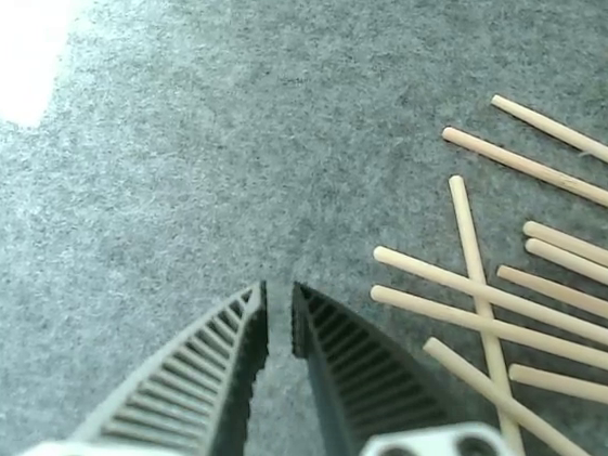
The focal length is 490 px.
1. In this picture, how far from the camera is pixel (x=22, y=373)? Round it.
0.18 m.
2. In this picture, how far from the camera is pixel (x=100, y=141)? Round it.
0.22 m.
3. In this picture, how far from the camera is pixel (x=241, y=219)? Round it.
0.20 m.
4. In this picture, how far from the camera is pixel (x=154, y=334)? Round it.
0.18 m.
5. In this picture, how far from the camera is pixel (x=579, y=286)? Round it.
0.18 m.
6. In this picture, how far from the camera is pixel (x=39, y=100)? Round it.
0.22 m.
